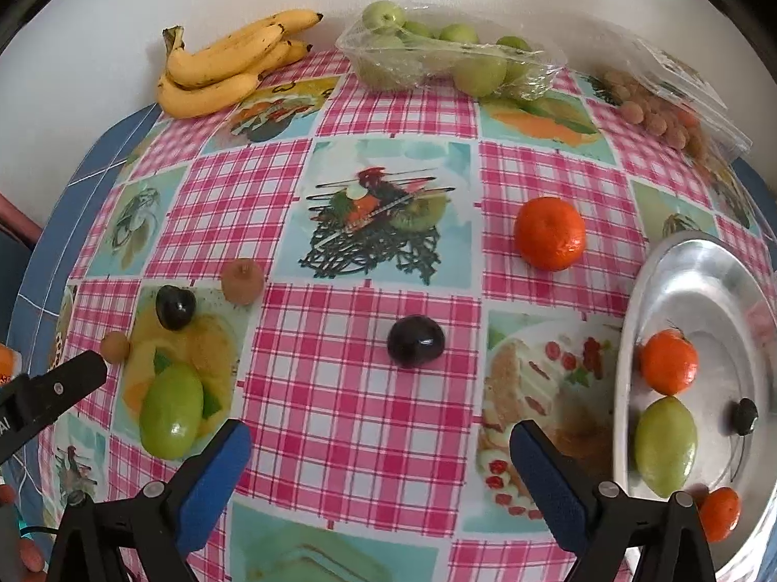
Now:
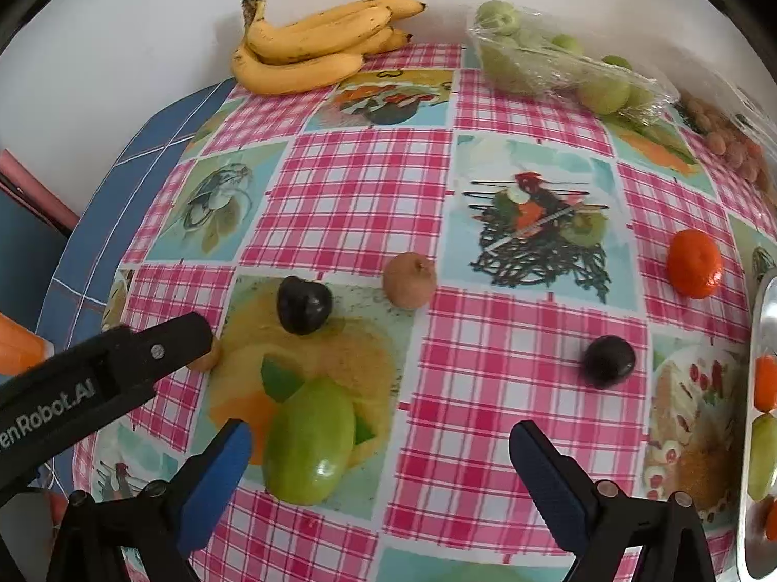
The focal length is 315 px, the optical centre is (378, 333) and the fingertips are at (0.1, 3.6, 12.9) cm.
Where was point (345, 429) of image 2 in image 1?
[192, 399]
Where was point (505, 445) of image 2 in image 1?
[318, 418]
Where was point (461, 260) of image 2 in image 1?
[293, 258]
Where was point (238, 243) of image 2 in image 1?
[145, 259]
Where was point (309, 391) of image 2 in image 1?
[167, 372]
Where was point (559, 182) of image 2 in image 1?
[403, 172]
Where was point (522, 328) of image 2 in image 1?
[337, 314]
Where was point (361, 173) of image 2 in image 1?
[232, 190]
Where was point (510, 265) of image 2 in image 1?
[333, 258]
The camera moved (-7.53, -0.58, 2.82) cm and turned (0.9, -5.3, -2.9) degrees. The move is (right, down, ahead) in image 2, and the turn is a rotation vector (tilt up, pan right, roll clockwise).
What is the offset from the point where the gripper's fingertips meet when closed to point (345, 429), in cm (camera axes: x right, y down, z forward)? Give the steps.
In image 1: (192, 399)
Lens distortion: too large to triangulate
Depth ≈ 12.6 cm
Right of the camera ≈ -1.4 cm
Down from the camera ≈ 4.0 cm
From the fingertips = (right, down, depth) - fingertips = (-1.4, 4.0, 12.6) - (0.1, 3.6, 12.9) = (-1.5, 0.4, -0.3) cm
Between the fingers? yes
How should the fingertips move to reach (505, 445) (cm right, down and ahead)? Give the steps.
In image 1: (318, 418)
Lens distortion: too large to triangulate
Depth ≈ 12.6 cm
Right of the camera ≈ 5.7 cm
Down from the camera ≈ 5.0 cm
From the fingertips = (right, down, depth) - fingertips = (5.7, 5.0, 12.6) - (0.1, 3.6, 12.9) = (5.6, 1.4, -0.3) cm
Between the fingers? no
